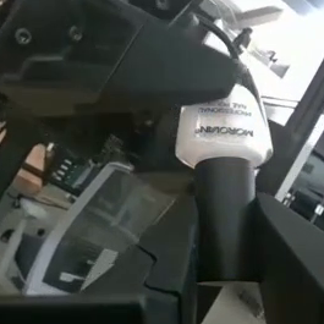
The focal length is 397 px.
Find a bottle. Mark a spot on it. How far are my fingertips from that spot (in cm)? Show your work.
Where the fingertips would meet: pixel (227, 204), depth ≈ 11.0 cm
Bottle: pixel (223, 134), depth ≈ 10.7 cm
Ahead = object depth − fingertip depth = 10.7 − 11.0 = -0.3 cm
Right of the fingertips ≈ -0.1 cm
Down from the fingertips ≈ -1.9 cm
Distance = √(ahead² + right² + down²) = √((-0.3)² + (-0.1)² + (-1.9)²) = 1.9 cm
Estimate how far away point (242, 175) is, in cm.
10.6
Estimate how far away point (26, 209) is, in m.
1.73
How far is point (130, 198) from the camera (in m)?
1.75
